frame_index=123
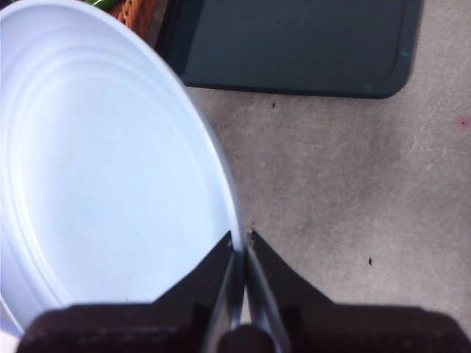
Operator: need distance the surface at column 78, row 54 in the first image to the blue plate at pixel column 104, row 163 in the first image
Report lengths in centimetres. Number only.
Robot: 5
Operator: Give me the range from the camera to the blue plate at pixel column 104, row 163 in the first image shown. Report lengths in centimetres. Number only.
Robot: 17
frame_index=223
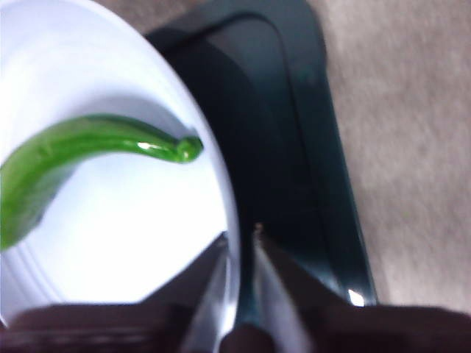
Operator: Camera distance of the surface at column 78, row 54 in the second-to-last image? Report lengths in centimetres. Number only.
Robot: 15
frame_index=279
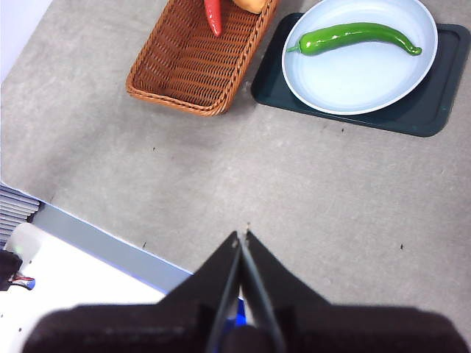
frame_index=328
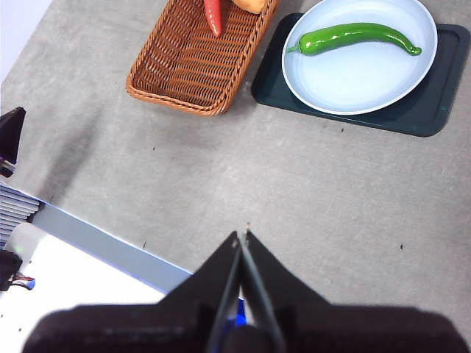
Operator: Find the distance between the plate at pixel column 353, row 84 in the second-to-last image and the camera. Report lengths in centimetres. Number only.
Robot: 46
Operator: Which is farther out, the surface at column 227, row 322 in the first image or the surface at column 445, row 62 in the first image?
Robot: surface at column 445, row 62 in the first image
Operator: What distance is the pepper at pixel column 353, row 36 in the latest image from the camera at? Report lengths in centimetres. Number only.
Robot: 46
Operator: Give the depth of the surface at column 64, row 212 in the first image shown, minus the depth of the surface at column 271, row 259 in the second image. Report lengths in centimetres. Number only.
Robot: 9
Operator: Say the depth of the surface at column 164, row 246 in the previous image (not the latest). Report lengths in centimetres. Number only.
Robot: 48
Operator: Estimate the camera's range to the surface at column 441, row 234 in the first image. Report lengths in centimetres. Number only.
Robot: 25
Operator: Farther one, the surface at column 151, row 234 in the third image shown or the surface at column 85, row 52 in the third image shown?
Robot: surface at column 85, row 52 in the third image shown
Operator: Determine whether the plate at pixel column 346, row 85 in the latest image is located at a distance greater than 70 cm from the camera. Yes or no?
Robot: No
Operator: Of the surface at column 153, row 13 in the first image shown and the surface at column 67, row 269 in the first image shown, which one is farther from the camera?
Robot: surface at column 153, row 13 in the first image shown
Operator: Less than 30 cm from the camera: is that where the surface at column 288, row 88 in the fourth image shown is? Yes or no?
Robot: No
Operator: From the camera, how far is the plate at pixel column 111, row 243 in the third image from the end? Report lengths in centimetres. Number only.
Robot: 18
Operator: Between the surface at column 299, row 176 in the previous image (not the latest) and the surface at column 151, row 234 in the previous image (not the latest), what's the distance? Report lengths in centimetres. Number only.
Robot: 24
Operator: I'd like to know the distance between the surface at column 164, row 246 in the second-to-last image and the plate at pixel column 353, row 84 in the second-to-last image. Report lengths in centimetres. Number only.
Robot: 35
